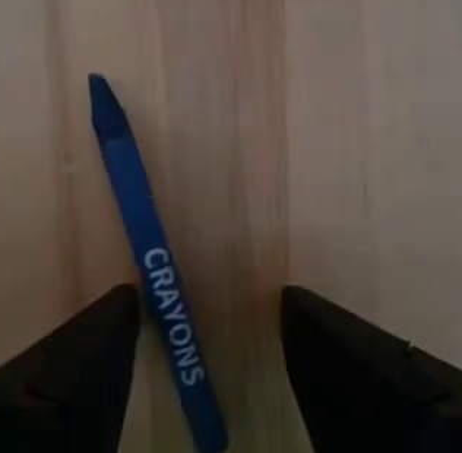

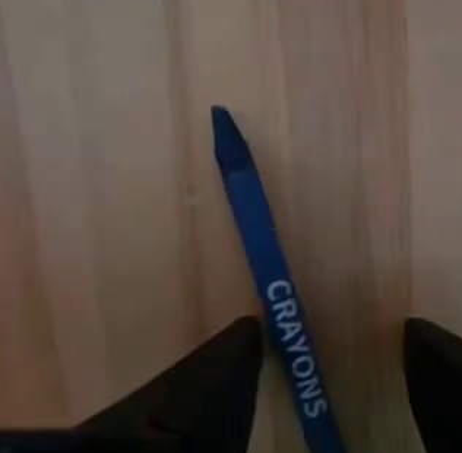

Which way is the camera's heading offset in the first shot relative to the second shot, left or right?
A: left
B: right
B: right
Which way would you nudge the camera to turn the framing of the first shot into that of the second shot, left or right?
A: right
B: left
B: left
